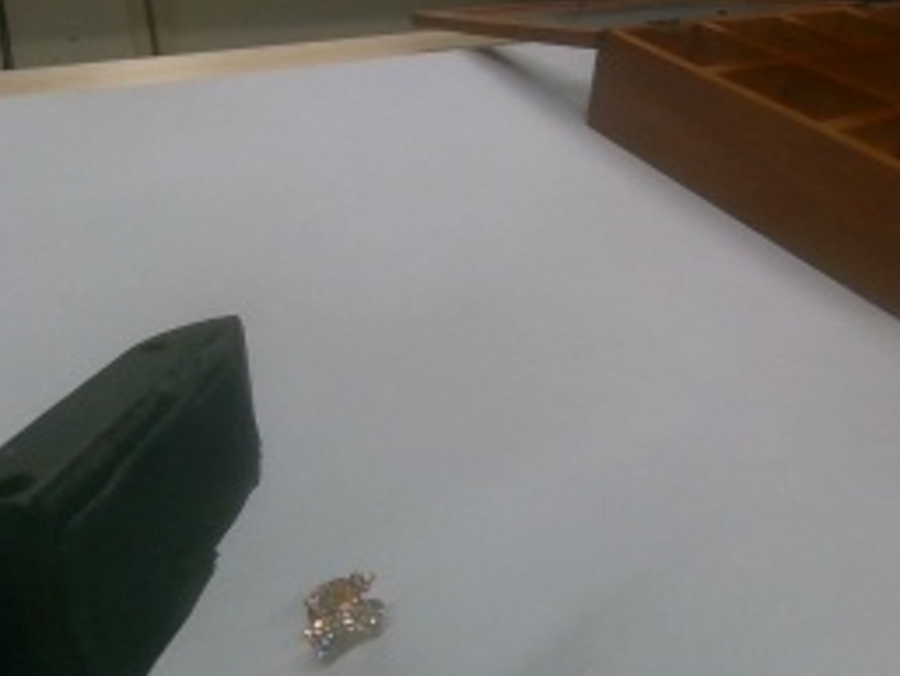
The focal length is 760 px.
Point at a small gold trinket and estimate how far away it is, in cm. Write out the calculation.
Pixel: (348, 618)
Opposite edges: (306, 628), (375, 602)
Apparent size = √((375 − 306)² + (628 − 602)²) = 74 px
Real size ≈ 1.5 cm
Depth = focal length × real size / apparent size = 760 × 1.5 / 74 = 15.4 cm
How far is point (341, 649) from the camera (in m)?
0.16
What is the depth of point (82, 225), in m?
0.27
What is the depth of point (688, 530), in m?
0.19
